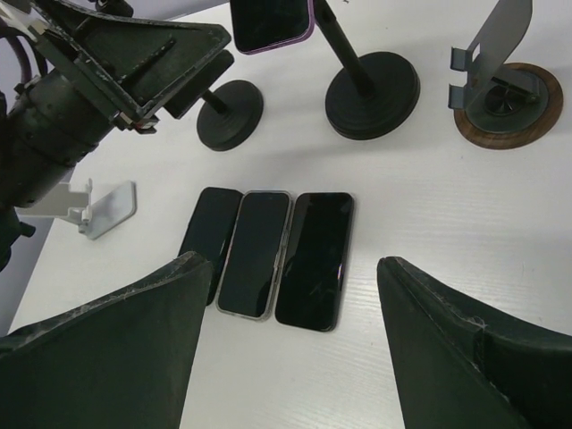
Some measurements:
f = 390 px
further back: the spot at (167, 87) or the spot at (160, 291): The spot at (167, 87).
camera depth of the spot at (256, 178): 19.8 inches.
the spot at (403, 28) vs the spot at (455, 304) depth delta: 14.6 inches.
the spot at (160, 291) → the spot at (455, 304) length: 2.9 inches.
